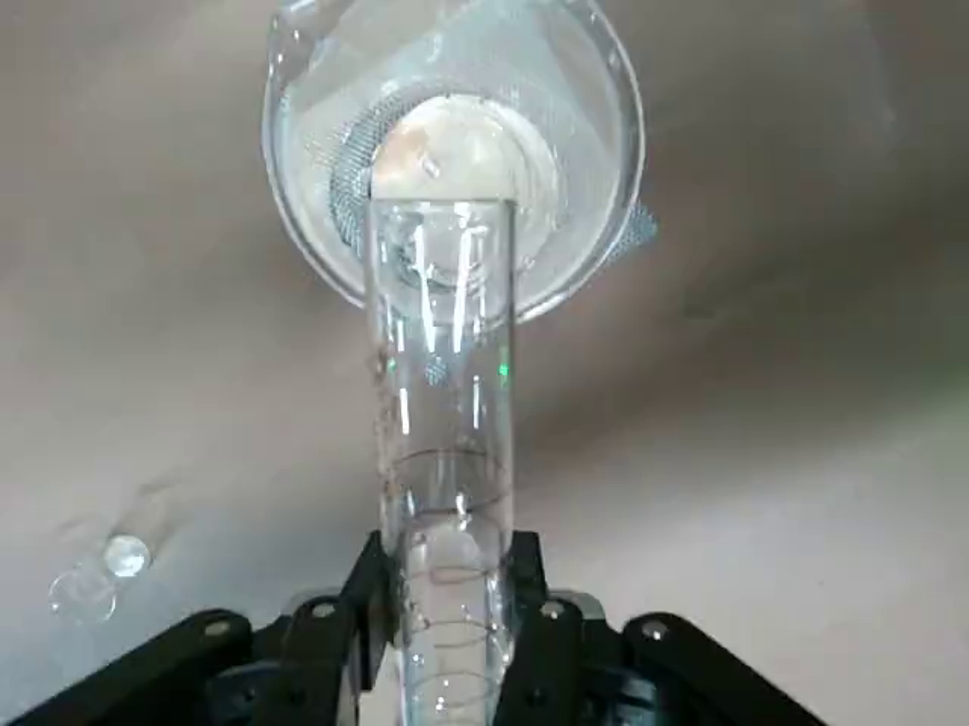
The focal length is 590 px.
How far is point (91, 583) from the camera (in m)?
0.409
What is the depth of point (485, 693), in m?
0.143
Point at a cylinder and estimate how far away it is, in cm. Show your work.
Position in the image: (438, 452)
Endpoints: (379, 459), (512, 459)
Size in pixels = 512 − 379 = 133 px
Real size ≈ 3.0 cm
Distance = focal length × real size / size in pixels = 590 × 3.0 / 133 = 13.3 cm
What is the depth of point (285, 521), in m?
0.412
